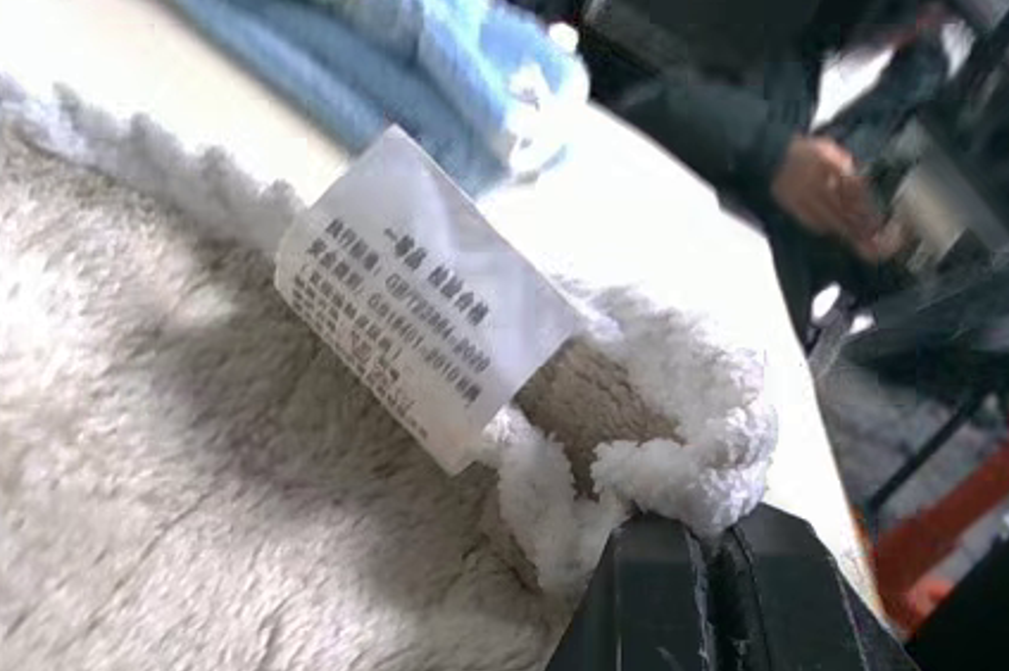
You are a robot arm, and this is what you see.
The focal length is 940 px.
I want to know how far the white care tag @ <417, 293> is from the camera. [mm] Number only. 102
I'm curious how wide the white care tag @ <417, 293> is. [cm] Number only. 3
